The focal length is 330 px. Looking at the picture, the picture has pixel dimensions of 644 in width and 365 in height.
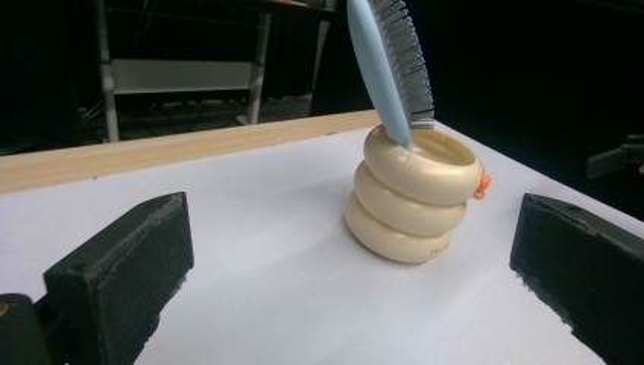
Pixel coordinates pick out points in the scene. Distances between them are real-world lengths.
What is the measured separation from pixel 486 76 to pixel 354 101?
0.601 meters

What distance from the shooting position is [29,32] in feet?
3.319

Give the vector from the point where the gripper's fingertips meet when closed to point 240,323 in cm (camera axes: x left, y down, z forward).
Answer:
(6.1, 8.3, 9.6)

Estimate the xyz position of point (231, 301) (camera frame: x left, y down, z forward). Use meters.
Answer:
(0.060, 0.081, 0.220)

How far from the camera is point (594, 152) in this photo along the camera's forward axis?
113.5 centimetres

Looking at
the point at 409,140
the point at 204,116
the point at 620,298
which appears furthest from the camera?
the point at 204,116

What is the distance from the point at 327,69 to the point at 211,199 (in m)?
1.493

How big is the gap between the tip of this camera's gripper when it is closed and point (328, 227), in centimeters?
20.0

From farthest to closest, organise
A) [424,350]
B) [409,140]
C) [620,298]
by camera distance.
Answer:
[409,140], [424,350], [620,298]

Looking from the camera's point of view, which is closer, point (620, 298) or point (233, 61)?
point (620, 298)

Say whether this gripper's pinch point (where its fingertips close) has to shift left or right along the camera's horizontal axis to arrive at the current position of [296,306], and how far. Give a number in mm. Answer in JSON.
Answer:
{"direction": "left", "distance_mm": 27}

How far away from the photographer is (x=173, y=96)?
75.40 inches

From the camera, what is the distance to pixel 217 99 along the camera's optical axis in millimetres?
2124

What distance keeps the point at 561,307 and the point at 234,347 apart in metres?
0.175

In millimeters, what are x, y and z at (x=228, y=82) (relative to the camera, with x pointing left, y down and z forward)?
(484, -520, 1731)

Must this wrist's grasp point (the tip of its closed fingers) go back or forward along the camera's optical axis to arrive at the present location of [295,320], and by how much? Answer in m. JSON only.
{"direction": "forward", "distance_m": 0.107}

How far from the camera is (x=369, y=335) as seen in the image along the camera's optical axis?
223 millimetres

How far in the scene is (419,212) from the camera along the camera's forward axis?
257 millimetres

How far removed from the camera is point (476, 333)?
0.801 feet

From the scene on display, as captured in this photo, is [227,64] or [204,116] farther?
[204,116]

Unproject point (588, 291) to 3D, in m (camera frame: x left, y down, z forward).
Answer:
(-0.056, 0.023, 0.068)

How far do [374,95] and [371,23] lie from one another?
0.047 m

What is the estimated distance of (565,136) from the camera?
3.894 ft

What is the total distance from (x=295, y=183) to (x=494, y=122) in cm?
124.8

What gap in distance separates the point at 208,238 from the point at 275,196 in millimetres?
85

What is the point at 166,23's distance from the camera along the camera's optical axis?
146.9 cm

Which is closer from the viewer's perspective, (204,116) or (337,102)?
(337,102)
